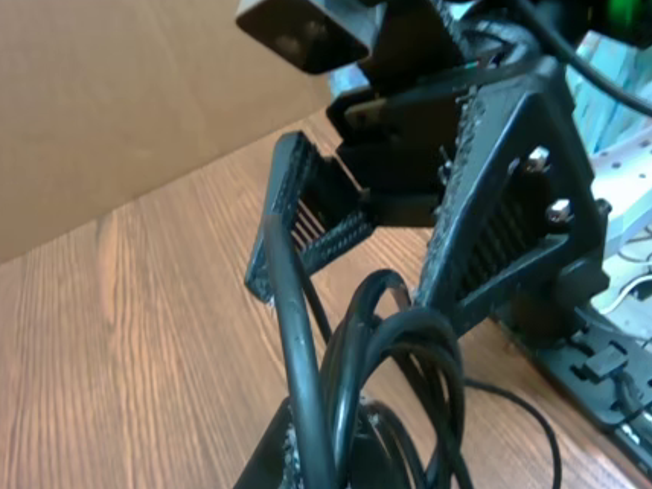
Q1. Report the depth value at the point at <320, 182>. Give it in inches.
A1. 9.4in

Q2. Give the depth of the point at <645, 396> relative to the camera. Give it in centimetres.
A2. 36.0cm

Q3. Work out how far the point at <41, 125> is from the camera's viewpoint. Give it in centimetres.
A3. 69.2cm

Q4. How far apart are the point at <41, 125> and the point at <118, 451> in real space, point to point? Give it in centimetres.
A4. 46.7cm

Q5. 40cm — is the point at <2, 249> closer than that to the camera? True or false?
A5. false

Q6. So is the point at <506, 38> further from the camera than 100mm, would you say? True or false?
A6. true

